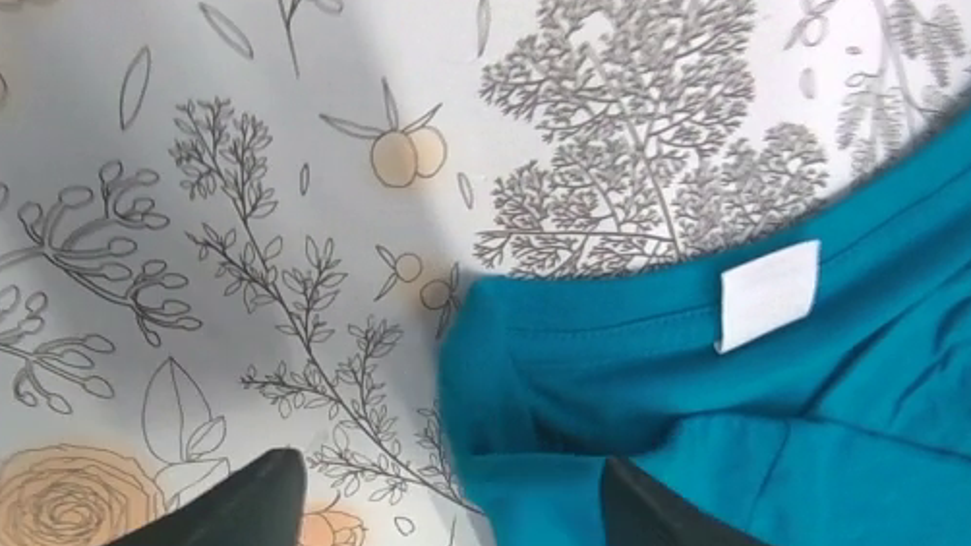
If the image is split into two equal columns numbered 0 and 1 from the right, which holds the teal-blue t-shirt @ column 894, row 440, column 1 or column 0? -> column 0
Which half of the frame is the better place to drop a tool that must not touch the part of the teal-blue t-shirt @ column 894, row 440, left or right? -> left
